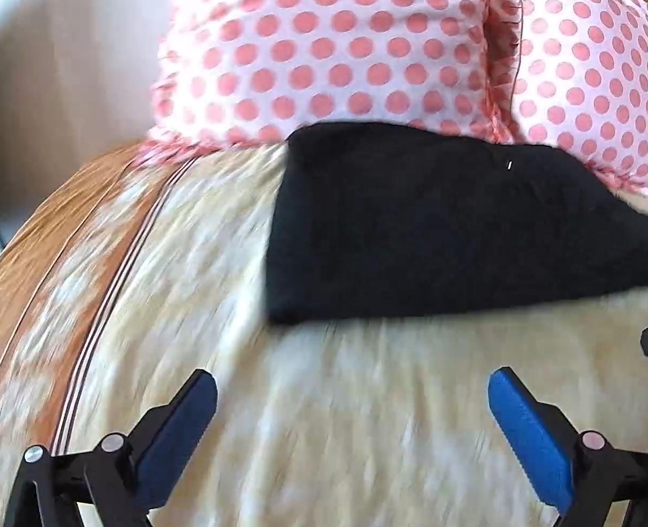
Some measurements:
(1) Estimate depth: the point at (593, 104).
A) 0.16 m B) 0.09 m C) 0.31 m D) 0.58 m
Solution: C)
(2) How far would I have to move to get from the point at (185, 51) to the point at (547, 397) in a straight line?
A) 0.23 m B) 0.50 m C) 2.32 m D) 1.08 m
Solution: B)
(3) In three-dimensional space, how far apart are the point at (234, 466) and the point at (351, 398)?
A) 0.06 m B) 0.13 m
Solution: A)
(4) So how far away from us is the point at (351, 398) in this picture?
A) 0.14 m B) 0.07 m
Solution: A)
(5) Compared with the point at (547, 397), is the point at (381, 136) closer to the camera?
A) No B) Yes
Solution: A)
(6) I'm trying to figure out if the point at (185, 51) or the point at (234, 466) is closer to the camera. Which?
A) the point at (185, 51) B) the point at (234, 466)
Solution: B)
